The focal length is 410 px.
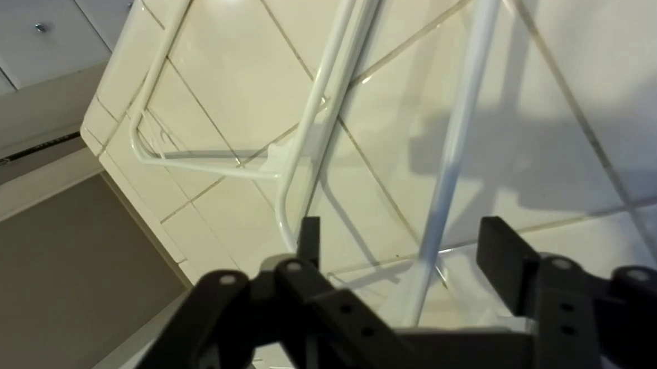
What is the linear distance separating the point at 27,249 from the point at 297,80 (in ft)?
9.562

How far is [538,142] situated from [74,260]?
3046mm

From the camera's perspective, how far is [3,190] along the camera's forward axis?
5.291ft

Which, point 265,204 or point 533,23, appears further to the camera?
point 265,204

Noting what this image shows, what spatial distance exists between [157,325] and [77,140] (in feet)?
5.247

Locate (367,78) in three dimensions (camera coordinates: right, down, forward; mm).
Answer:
(22, -58, 225)

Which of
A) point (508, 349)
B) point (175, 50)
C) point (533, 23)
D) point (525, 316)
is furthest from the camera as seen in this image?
point (175, 50)

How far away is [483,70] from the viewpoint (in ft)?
0.613

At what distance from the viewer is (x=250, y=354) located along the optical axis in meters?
0.117

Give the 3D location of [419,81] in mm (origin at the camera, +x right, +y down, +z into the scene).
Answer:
(46, -52, 207)

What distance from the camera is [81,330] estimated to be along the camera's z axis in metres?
2.565

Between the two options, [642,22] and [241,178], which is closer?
[642,22]

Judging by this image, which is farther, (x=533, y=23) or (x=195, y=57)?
(x=195, y=57)

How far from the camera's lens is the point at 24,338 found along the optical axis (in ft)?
7.747

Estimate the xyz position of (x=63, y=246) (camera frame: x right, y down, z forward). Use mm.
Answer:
(-1698, 398, 2622)

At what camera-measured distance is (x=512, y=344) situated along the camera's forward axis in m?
0.091

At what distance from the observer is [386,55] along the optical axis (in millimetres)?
211

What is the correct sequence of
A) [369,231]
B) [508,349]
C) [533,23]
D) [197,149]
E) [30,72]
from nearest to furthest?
1. [508,349]
2. [533,23]
3. [369,231]
4. [197,149]
5. [30,72]

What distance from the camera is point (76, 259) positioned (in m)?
2.654

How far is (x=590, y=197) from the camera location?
0.187m

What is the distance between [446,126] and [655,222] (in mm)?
98

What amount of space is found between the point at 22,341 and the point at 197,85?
280.4 cm

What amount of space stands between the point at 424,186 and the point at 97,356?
3.001 m
